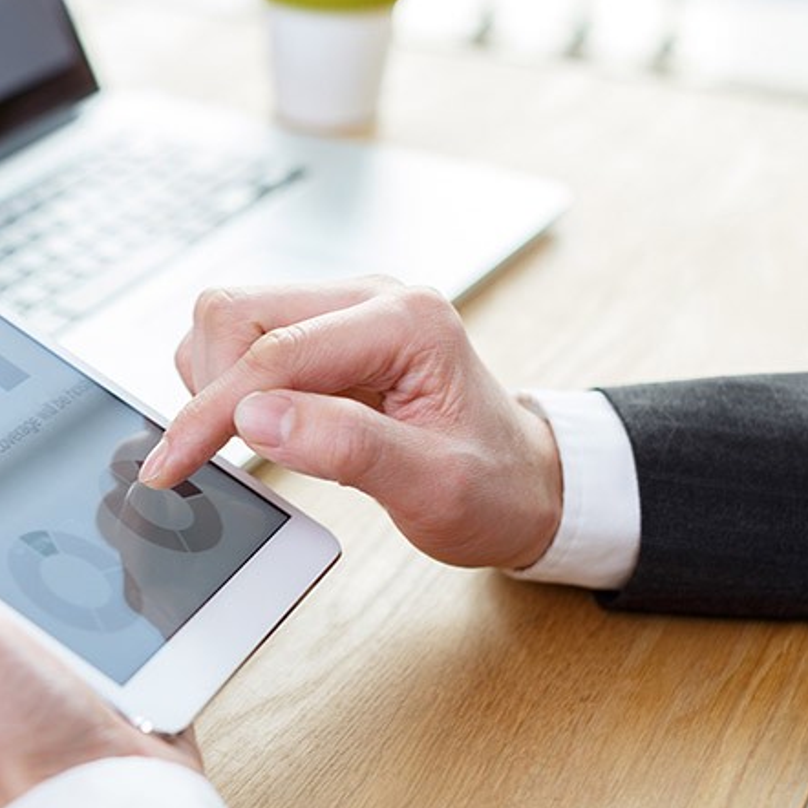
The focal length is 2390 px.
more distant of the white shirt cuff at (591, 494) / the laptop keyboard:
The laptop keyboard.
